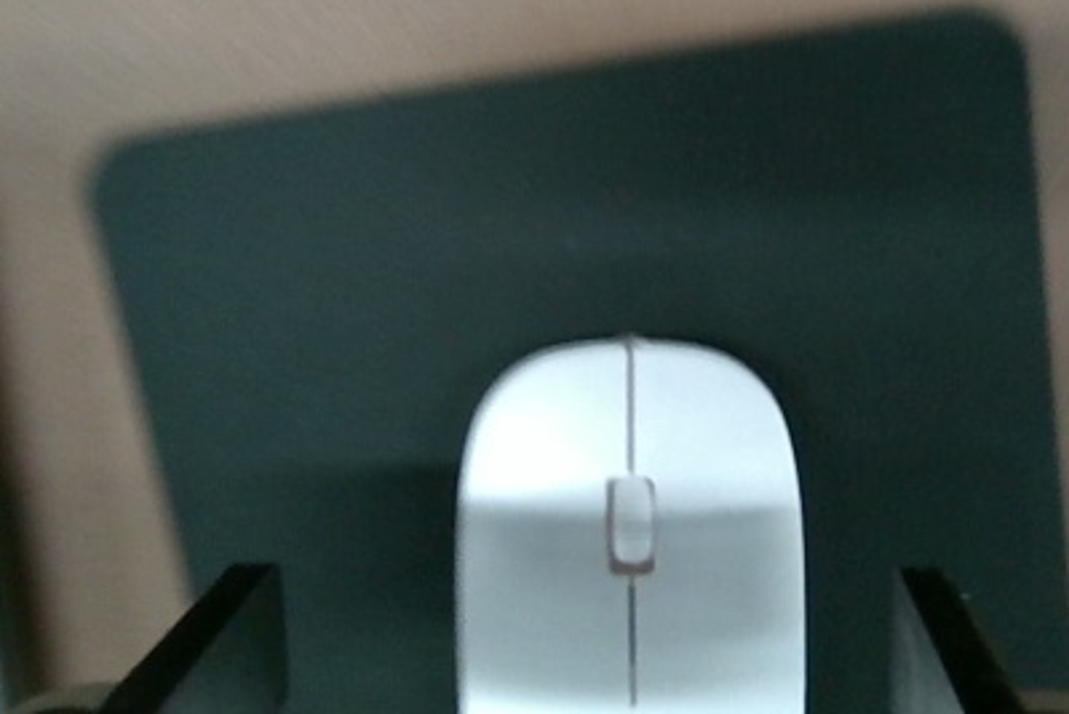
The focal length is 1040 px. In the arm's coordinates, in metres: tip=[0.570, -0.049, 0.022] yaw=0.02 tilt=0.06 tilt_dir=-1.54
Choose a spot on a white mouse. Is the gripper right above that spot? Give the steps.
White mouse: pixel (629, 570)
Spot straight below the gripper: (589, 607)
Error right in the picture: about 0.006 m
Error up in the picture: about 0.006 m
Picture right, in the arm's axes = (cos(yaw), sin(yaw)) = (cos(0.02), sin(0.02)) = (1.000, 0.020)
Picture up, in the arm's axes = (-sin(yaw), cos(yaw)) = (-0.020, 1.000)
Move = error right * picture right + error up * picture up = 0.006 * (1.000, 0.020) + 0.006 * (-0.020, 1.000) = (0.006, 0.006) m
New position = tip + move = (0.570, -0.049) + (0.006, 0.006) = (0.576, -0.043) m
Length of the move = sqrt(0.006^2 + 0.006^2) = 0.008 m
Lined up (within 0.02 m)? 0.008 < 0.02, so yes
